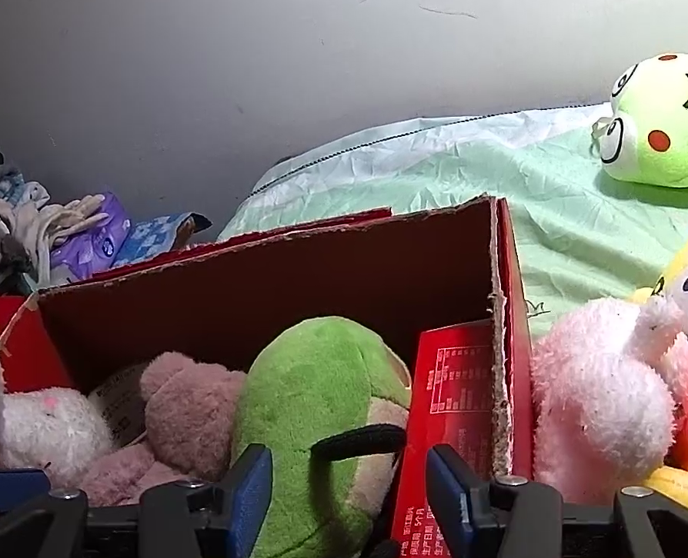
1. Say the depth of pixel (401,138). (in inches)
24 in
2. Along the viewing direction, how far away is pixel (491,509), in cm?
10 cm
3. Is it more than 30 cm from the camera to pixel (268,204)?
yes
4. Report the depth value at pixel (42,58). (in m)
0.70 m
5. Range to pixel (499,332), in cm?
18 cm
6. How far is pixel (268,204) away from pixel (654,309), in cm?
48 cm
